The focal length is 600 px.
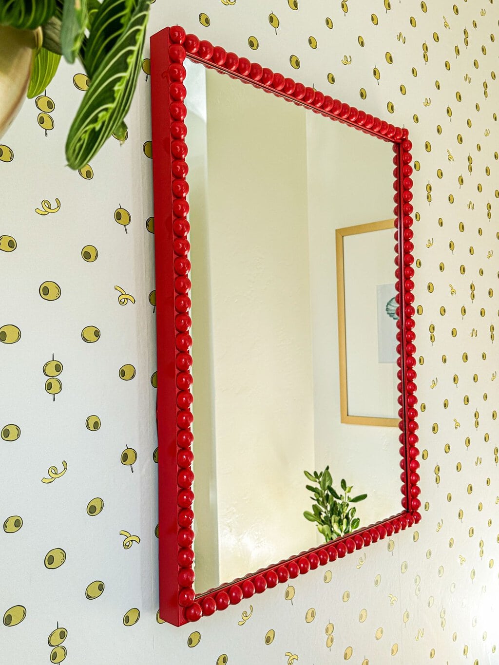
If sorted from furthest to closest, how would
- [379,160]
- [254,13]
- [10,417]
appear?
[379,160] → [254,13] → [10,417]

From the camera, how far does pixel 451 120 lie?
1474mm

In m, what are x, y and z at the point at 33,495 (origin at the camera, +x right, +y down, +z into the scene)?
(-0.24, 0.19, 0.69)

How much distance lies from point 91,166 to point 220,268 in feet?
0.72

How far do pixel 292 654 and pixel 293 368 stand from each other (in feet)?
1.55

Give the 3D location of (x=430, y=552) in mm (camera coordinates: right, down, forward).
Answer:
(402, 489, 1346)

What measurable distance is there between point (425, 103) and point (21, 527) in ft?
4.00

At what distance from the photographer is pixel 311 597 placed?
3.40 ft

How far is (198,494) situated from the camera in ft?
2.68

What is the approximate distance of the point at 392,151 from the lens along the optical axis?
121 centimetres

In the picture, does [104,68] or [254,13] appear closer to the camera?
[104,68]

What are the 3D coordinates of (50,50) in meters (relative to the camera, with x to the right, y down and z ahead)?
(-0.10, -0.15, 0.31)

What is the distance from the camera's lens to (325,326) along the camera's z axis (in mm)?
1053

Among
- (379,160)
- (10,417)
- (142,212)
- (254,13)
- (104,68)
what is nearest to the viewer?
(104,68)

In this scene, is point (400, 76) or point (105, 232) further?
point (400, 76)

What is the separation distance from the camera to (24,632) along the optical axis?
671 millimetres

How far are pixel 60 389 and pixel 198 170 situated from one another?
348mm

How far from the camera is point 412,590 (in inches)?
50.8

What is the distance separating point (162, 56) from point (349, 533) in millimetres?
832

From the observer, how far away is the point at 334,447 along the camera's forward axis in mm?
1047

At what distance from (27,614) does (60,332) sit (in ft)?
1.04

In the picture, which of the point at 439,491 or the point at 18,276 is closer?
the point at 18,276

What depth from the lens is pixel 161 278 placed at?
805mm
